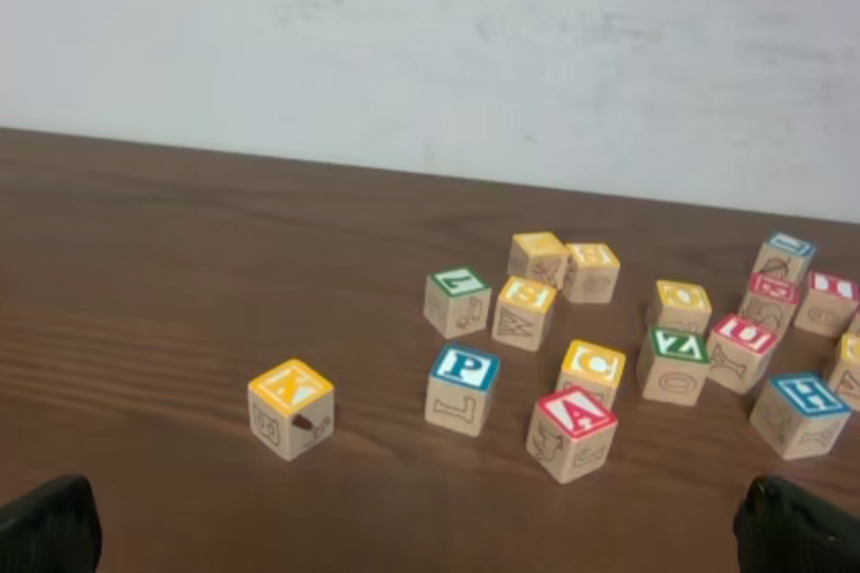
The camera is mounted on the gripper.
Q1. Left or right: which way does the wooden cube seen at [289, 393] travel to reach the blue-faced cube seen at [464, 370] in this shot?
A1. Right.

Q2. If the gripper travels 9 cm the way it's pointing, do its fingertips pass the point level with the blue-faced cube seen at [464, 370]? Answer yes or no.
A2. No.

